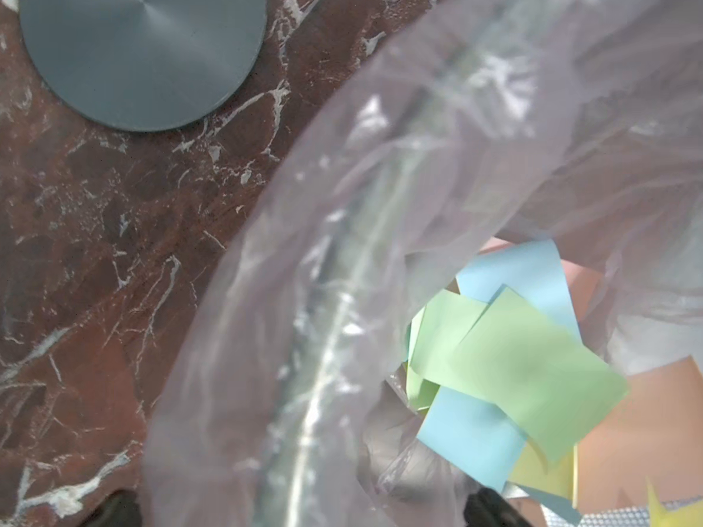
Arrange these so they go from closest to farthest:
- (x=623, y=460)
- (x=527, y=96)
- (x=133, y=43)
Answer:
(x=527, y=96), (x=623, y=460), (x=133, y=43)

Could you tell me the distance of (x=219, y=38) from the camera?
0.32 metres

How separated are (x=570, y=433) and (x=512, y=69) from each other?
206mm

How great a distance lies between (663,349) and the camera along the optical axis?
8.15 inches

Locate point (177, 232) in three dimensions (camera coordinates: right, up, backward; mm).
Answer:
(-144, 24, -311)

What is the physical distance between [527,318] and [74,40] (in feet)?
1.25

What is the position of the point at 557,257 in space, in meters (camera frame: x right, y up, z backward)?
(0.106, 0.002, -0.223)

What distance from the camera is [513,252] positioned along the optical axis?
23.0cm

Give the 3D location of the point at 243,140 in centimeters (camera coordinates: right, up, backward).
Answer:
(-9.3, 9.7, -32.9)

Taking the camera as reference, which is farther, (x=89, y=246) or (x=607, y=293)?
(x=89, y=246)

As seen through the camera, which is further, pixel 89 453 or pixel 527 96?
pixel 89 453

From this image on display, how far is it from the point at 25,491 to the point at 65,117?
0.28 m

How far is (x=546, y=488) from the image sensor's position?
0.22 metres

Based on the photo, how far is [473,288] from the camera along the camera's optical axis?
23.5 centimetres

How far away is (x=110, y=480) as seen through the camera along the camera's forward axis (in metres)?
0.28

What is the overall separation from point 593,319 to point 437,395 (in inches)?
3.60

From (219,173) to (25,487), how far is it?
0.28m

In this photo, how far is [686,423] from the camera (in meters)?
0.20

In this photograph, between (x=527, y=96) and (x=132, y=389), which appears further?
(x=132, y=389)

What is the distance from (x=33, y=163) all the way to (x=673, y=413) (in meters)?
0.44

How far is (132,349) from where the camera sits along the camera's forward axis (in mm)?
294

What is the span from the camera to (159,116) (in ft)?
1.01

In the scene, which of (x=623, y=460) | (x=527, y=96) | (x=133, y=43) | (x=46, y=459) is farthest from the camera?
(x=133, y=43)
